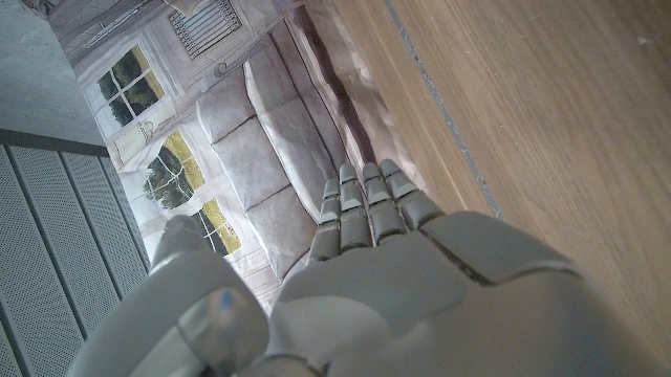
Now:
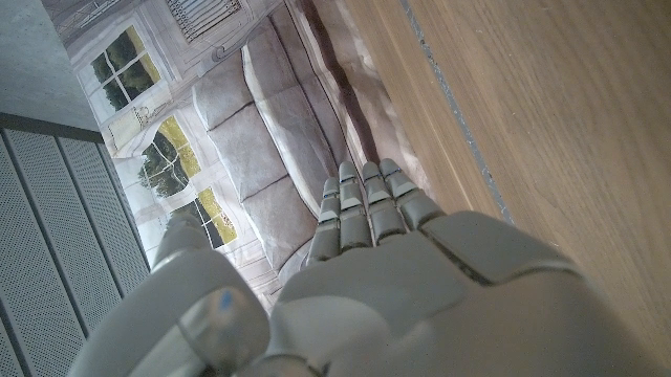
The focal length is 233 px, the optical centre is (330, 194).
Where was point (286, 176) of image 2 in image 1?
[289, 186]
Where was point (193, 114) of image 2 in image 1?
[197, 128]
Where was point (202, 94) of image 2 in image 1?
[206, 109]
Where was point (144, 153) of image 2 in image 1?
[149, 167]
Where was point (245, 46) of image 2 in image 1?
[247, 62]
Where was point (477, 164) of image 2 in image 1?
[471, 171]
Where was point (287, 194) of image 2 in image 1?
[290, 203]
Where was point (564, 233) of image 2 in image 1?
[553, 234]
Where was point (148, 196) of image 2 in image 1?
[153, 208]
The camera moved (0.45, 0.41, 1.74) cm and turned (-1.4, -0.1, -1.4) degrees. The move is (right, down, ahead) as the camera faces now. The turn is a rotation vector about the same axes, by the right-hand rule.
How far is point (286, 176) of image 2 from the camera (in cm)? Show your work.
In image 1: (289, 186)
Lens distortion: small
With the camera's turn undone = (289, 186) rotated by (1.4, 0.1, 1.4) degrees = (290, 179)
Disparity in x = 290 − 286 = 4 px, too small to triangulate
Estimated depth ≈ 57.8 cm
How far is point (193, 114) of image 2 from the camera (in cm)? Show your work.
In image 1: (197, 128)
Lens distortion: small
With the camera's turn undone = (197, 128) rotated by (1.4, 0.1, 1.4) degrees = (198, 119)
Disparity in x = 198 − 193 = 5 px, too small to triangulate
Estimated depth ≈ 59.4 cm
